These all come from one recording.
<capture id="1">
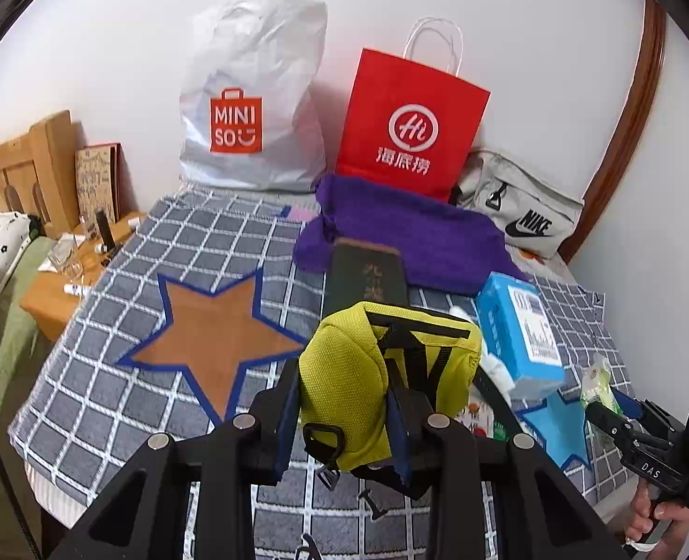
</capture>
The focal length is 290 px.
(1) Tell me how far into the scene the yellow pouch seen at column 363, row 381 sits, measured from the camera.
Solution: Around 97 millimetres.
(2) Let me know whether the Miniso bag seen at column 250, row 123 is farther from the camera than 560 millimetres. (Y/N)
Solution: N.
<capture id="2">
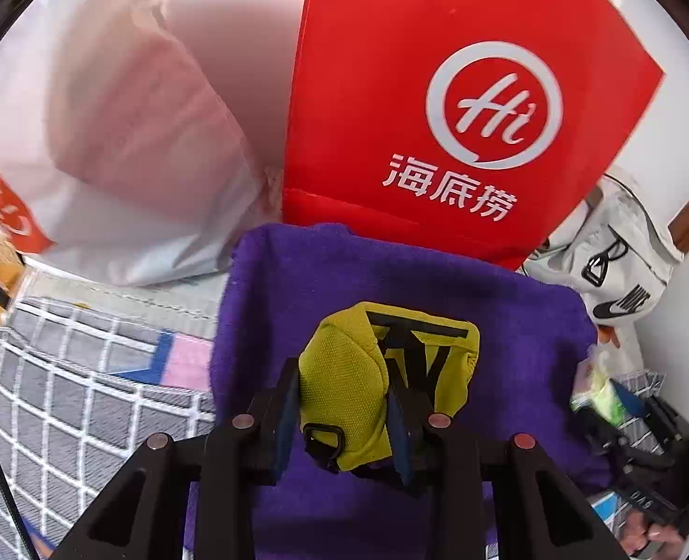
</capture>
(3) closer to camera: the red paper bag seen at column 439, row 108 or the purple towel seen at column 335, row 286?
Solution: The red paper bag.
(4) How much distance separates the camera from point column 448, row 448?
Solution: Around 62 millimetres.
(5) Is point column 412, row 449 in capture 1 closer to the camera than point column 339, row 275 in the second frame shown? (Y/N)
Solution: Y.
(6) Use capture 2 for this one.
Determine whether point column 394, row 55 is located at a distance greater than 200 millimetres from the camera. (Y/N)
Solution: N.
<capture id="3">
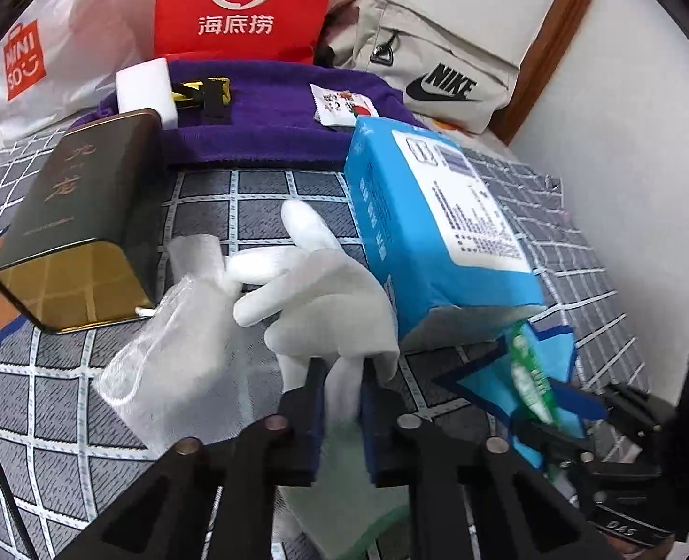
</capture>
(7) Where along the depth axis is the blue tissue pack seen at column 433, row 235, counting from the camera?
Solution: Around 128 millimetres.
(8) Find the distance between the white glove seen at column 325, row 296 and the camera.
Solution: Around 107 millimetres.
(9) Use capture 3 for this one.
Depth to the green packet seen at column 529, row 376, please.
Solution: Around 124 millimetres.
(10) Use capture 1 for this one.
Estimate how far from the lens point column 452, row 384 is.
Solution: Around 117 millimetres.
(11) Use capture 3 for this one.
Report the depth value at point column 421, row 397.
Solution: Around 139 millimetres.
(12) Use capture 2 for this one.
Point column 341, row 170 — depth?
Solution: Around 178 millimetres.
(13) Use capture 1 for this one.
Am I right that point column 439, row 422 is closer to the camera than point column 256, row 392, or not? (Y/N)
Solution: Y.
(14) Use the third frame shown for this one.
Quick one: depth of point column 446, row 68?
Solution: Around 327 millimetres.
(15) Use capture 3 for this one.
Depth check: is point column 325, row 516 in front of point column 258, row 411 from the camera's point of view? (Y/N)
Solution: Y.
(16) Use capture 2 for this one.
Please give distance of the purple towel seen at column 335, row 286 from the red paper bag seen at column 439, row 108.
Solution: Around 136 millimetres.
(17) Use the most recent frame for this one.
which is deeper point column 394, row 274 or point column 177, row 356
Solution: Point column 394, row 274.
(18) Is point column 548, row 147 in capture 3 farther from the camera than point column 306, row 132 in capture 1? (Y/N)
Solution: Y.
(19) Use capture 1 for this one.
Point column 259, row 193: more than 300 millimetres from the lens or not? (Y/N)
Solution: Y.
